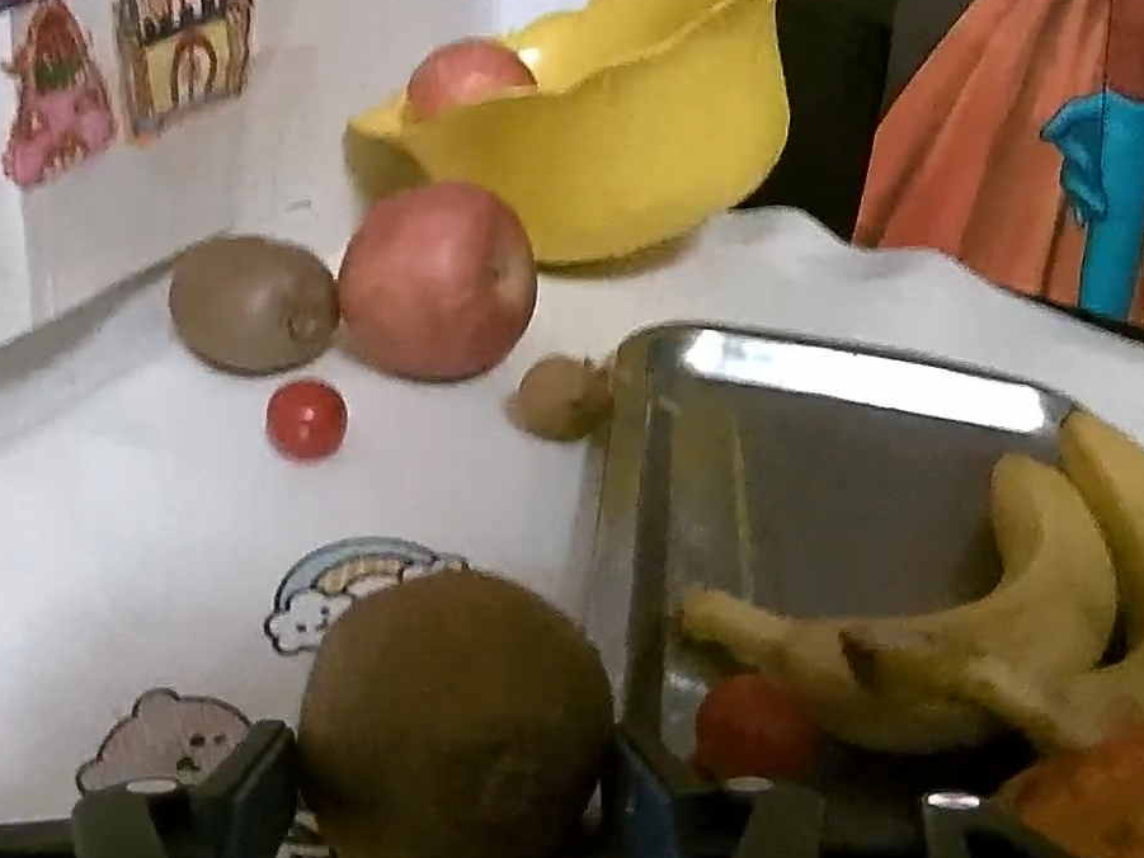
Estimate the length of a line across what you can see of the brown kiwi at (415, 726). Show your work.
Actual span ~ 4.7 cm
Opposite edges: (306, 690), (594, 785)
Apparent span = sqrt((594 - 306)**2 + (785 - 690)**2) = 303 px
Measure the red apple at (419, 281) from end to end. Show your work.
Actual span ~ 6.9 cm
Opposite edges: (338, 281), (536, 281)
Apparent span = 536 - 338 = 198 px
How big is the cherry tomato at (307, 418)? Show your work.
Actual span ~ 2.5 cm
Opposite edges: (307, 380), (307, 461)
Apparent span = 461 - 380 = 81 px
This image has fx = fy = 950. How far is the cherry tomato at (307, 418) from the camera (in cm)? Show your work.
Depth = focal length * actual span / apparent span = 950 * 2.5 / 81 = 29.3 cm
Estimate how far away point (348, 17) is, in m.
0.402
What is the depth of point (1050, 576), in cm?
20.7
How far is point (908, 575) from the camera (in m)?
0.254
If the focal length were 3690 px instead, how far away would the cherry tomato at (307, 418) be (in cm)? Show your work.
Depth = focal length * actual span / apparent span = 3690 * 2.5 / 81 = 113.9 cm
